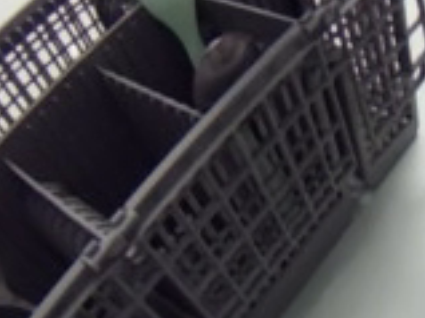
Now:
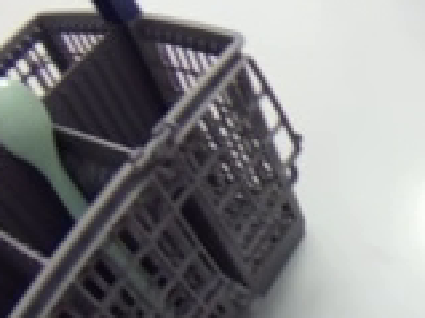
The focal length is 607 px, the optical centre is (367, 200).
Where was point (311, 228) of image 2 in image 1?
[424, 132]
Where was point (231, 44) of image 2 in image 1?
out of view
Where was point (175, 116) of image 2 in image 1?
out of view
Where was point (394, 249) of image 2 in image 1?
out of view
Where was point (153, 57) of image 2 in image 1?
out of view
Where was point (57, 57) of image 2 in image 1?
out of view
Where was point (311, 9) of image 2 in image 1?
out of view
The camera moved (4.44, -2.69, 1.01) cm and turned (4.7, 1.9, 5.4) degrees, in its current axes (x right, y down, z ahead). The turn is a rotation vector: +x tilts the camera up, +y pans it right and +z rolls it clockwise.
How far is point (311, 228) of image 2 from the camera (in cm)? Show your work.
In image 1: (424, 132)
Lens distortion: small
With the camera's turn undone = (424, 132) rotated by (-4.7, -1.9, -5.4) degrees = (399, 178)
Disparity in x = 399 - 311 = 88 px
Pixels from centre = 399 - 367 = 32 px
Depth = (focal length * move right - pixels from centre * move ahead) / disparity = (607 * 4.44 - 32 * 1.01) / 88 = (2695.08 - 32.32) / 88 = 2662.76 / 88 = 30.3 cm
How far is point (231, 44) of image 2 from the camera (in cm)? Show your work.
In image 1: out of view, so can't triangulate
Estimated depth: about 22.2 cm
